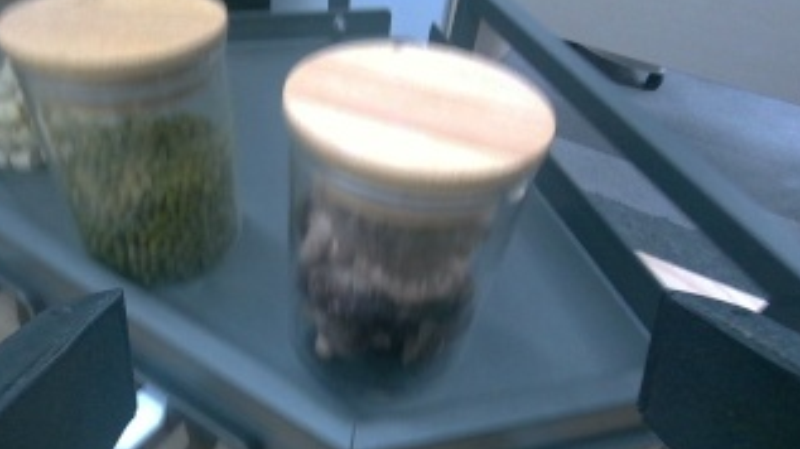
### Next: overall length of the bamboo-lidded jar near column 422, row 127. (in meters)
0.09 m.

### Measure the width of the bamboo-lidded jar near column 422, row 127 from the image. (in meters)
0.06 m.

### How far is the bamboo-lidded jar near column 422, row 127 from me, looking through this camera, in meters?
0.12 m.

